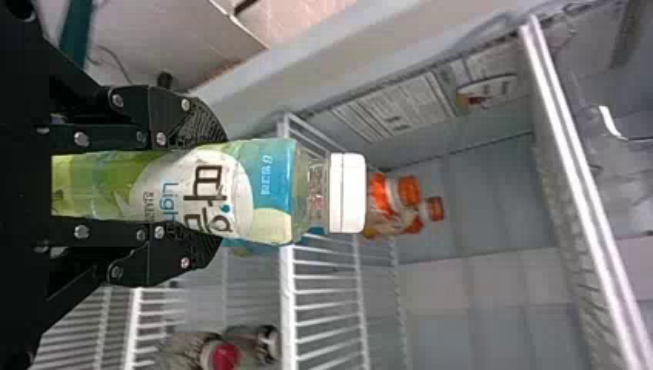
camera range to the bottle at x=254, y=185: 5.6 inches
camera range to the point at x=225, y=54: 54.2 inches
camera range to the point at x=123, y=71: 56.6 inches
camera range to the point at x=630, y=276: 18.2 inches
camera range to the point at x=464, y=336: 22.4 inches
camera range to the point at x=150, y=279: 5.0 inches
